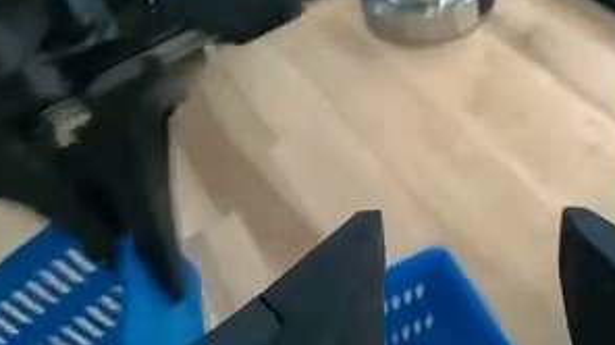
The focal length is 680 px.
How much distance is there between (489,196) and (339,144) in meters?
0.134

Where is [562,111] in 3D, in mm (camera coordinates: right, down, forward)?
(198, -47, 500)

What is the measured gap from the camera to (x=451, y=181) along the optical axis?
48.1 centimetres

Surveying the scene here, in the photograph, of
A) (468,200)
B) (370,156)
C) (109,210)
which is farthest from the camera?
(370,156)

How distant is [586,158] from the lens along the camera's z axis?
1.515 ft

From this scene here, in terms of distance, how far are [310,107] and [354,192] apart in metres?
0.113

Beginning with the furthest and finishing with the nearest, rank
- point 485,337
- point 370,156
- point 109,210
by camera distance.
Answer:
point 370,156
point 485,337
point 109,210

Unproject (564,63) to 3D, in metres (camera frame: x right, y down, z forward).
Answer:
(0.215, -0.091, 0.537)

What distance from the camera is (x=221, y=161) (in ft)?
1.856

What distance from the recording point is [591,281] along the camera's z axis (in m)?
0.087

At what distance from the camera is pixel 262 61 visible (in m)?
0.651

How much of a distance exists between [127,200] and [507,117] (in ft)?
1.127

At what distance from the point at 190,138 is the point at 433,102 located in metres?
0.209

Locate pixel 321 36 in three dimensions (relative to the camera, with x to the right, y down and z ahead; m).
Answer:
(0.015, -0.134, 0.659)

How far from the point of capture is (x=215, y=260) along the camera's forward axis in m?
0.491

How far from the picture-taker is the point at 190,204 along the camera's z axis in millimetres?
538

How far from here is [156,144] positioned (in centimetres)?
25.4

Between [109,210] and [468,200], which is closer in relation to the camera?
[109,210]

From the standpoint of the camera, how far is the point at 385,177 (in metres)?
0.502

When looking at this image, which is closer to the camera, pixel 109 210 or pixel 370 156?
pixel 109 210

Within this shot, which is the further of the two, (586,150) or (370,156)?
(370,156)

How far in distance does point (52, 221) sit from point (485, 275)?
0.265 metres

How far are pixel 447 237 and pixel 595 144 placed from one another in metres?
0.134
